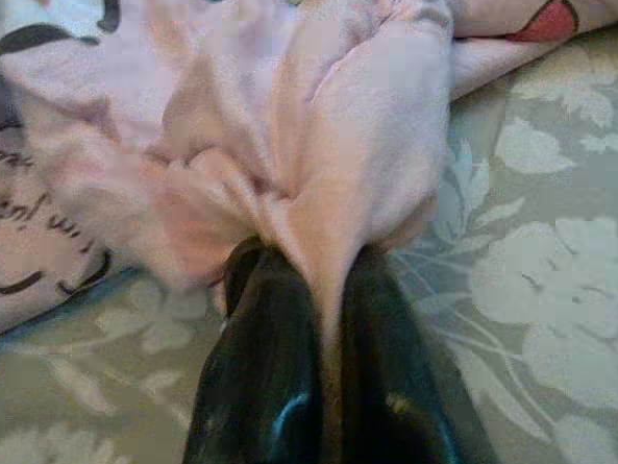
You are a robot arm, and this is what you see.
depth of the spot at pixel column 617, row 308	19 cm
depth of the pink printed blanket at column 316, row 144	9 cm
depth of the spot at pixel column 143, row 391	17 cm
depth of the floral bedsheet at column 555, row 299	19 cm
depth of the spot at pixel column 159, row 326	18 cm
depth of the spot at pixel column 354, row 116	9 cm
